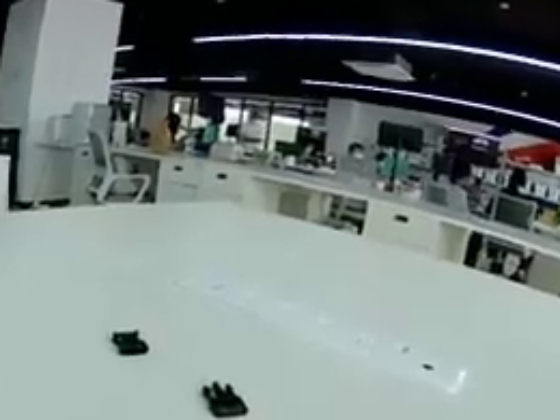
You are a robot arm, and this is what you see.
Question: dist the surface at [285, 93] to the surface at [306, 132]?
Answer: 1.9 feet

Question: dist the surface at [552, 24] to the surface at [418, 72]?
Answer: 7.7 feet

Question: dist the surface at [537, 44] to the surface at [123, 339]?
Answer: 15.4 feet

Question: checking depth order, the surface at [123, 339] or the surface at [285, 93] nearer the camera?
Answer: the surface at [123, 339]

